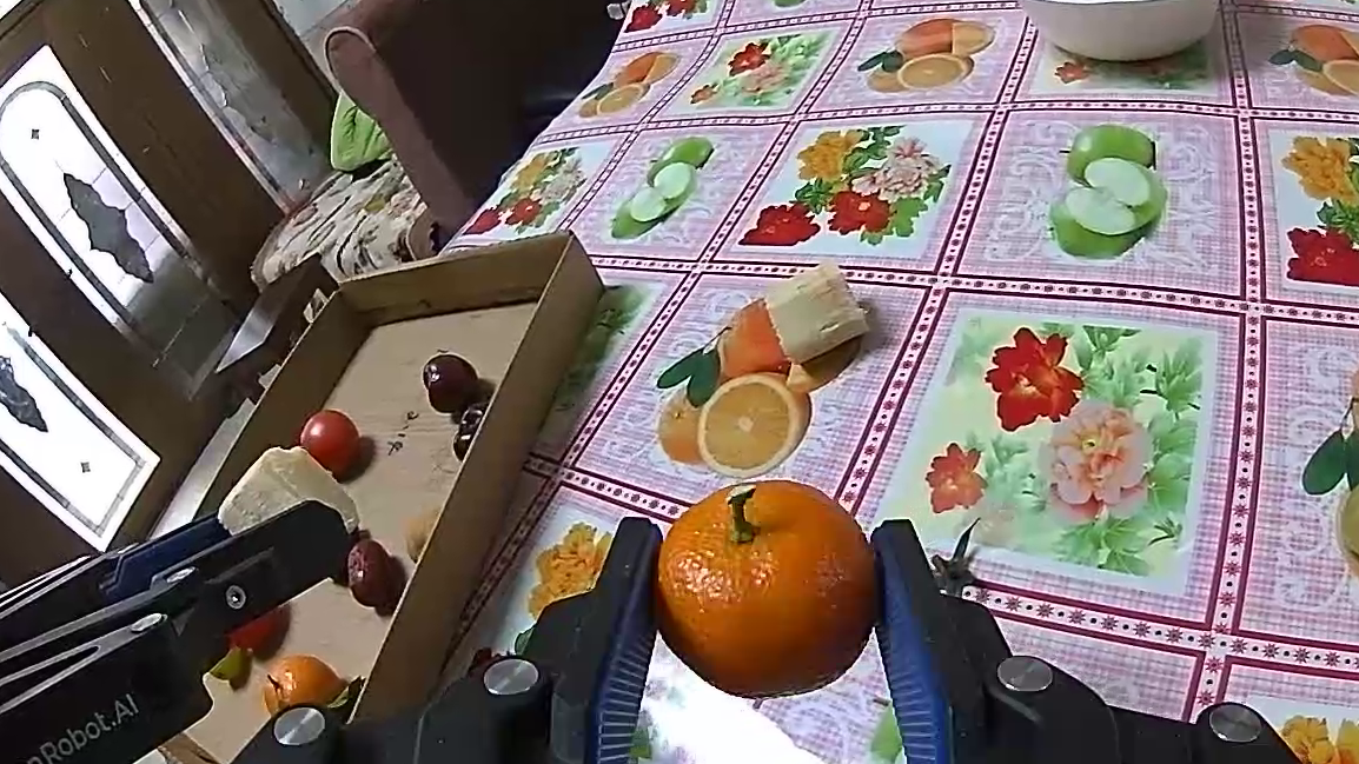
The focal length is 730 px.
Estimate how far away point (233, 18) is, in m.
2.347
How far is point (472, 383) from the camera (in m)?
0.332
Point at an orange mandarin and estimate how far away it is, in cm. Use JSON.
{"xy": [764, 584], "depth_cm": 9.8}
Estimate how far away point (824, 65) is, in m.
0.445
